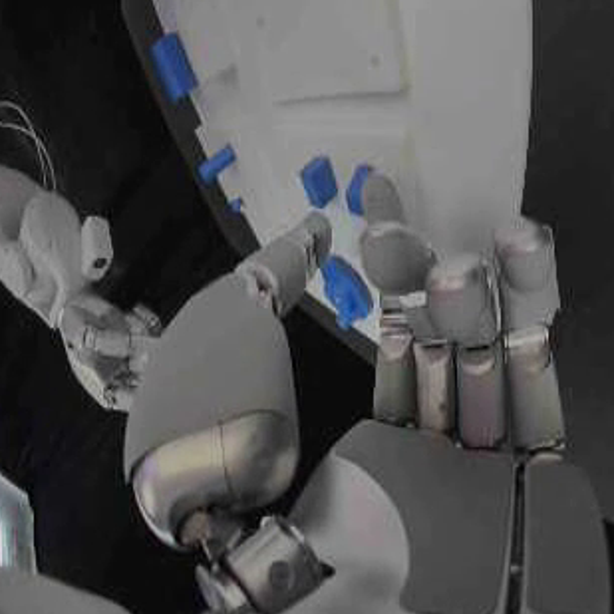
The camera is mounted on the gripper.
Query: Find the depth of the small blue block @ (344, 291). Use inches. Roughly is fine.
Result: Around 9 in.
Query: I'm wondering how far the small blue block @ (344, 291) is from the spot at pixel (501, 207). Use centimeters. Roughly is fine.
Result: My estimate is 15 cm.
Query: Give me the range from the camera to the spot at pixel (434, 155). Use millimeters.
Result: The spot at pixel (434, 155) sits about 103 mm away.
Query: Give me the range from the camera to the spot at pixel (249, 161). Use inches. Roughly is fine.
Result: The spot at pixel (249, 161) sits about 10 in away.
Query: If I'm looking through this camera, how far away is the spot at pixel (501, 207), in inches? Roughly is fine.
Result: 4 in.
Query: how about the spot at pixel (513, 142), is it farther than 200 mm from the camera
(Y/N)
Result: N
